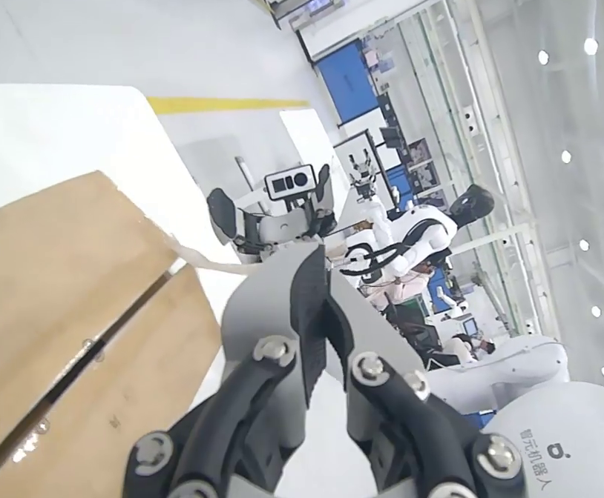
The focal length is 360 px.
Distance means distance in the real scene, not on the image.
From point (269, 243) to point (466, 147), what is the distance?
676.0 centimetres

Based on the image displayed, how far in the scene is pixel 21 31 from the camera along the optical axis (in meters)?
1.356

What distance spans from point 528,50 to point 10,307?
7112mm

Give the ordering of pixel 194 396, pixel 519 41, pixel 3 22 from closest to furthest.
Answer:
pixel 194 396 → pixel 3 22 → pixel 519 41

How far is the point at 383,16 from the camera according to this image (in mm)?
5213

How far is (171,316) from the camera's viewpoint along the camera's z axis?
0.377 m

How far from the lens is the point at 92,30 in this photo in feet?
5.695

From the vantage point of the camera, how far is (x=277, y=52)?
479.6cm

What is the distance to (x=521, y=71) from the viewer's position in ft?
18.218

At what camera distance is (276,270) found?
0.373 feet

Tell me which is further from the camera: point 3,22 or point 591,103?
point 591,103

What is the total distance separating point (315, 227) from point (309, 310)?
277 mm

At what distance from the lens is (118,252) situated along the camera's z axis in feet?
1.113

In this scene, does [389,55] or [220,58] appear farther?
[389,55]

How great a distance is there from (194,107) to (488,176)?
18.215 ft

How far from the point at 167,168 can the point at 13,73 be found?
3.241ft

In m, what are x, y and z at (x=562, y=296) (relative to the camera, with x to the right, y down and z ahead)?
(4.705, 0.855, 6.031)

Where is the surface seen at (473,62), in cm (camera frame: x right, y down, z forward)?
(278.2, -304.5, 573.7)

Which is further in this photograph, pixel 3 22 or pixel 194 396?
pixel 3 22

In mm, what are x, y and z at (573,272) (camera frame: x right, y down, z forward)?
(4806, 402, 5913)

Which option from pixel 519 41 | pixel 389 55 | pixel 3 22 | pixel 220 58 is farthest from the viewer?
pixel 389 55

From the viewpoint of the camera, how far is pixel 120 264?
1.101ft
